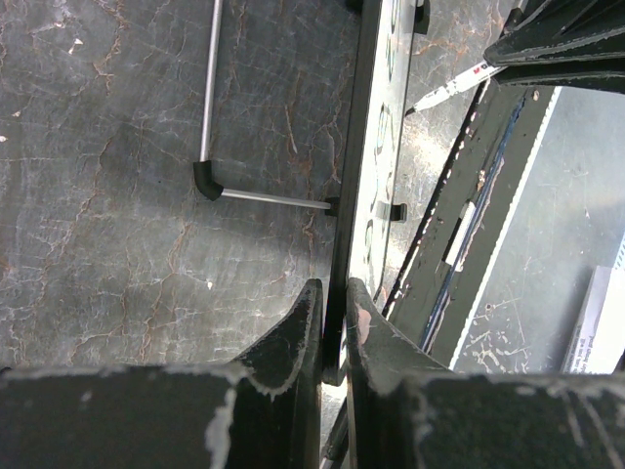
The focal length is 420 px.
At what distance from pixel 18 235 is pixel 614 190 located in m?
0.761

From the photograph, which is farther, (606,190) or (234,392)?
(606,190)

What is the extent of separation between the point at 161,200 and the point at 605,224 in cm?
67.2

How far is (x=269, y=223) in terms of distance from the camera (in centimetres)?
29.7

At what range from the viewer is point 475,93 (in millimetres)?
409

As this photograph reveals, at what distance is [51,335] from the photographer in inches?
9.13

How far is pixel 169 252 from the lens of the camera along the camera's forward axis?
0.858 feet

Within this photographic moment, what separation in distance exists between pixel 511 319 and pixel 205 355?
1.252 ft

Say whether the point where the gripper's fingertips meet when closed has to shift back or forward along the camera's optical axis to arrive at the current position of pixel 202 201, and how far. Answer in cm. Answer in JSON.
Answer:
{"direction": "forward", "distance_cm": 12.0}

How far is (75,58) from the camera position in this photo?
0.728ft

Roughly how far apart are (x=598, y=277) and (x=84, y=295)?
670 millimetres

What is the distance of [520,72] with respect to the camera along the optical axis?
0.232m

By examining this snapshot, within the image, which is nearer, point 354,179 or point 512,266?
point 354,179

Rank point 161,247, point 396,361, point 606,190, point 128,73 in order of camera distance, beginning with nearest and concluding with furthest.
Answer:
point 396,361 < point 128,73 < point 161,247 < point 606,190

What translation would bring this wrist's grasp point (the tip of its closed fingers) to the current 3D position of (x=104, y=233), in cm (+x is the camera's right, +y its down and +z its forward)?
(-12.2, -2.0, 9.1)

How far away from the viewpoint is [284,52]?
0.942 ft

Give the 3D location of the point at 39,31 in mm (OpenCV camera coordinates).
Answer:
(-132, -99, 212)

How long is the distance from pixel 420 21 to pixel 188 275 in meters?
0.264

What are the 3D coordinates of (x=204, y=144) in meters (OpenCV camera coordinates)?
(-0.066, -0.056, 0.265)

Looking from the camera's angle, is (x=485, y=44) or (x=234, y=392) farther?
(x=485, y=44)

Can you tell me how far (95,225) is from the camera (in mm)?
237

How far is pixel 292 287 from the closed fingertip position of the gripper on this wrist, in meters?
0.169

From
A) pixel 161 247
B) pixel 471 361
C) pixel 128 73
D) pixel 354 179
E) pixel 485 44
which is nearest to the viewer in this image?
pixel 354 179

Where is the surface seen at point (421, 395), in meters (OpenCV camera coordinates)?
(0.008, 0.012, 0.032)

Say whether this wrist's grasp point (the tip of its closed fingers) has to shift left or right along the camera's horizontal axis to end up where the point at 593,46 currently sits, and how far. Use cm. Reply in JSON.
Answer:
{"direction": "right", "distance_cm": 13.0}

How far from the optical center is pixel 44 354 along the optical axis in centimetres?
23.1

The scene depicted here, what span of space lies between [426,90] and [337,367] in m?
0.345
